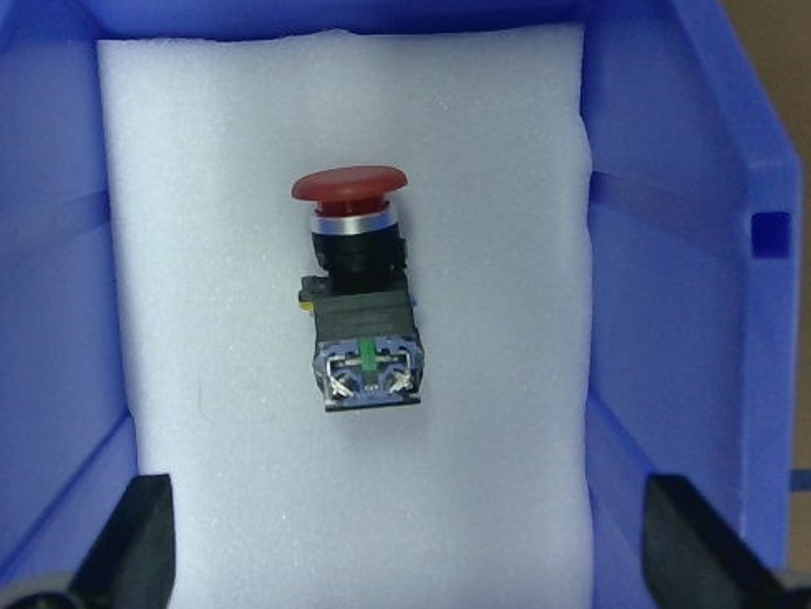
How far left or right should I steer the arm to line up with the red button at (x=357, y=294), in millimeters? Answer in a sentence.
Seen from the wrist camera, the red button at (x=357, y=294) is offset from the fingertips by 13 millimeters left.
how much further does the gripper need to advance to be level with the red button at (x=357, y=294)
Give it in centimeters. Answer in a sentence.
Looking down the gripper's axis, the fingertips are behind the red button at (x=357, y=294) by 9.2 centimeters.
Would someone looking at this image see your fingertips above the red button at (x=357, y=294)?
No.
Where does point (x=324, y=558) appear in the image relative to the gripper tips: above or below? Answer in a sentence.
In the image, point (x=324, y=558) is below the gripper tips.
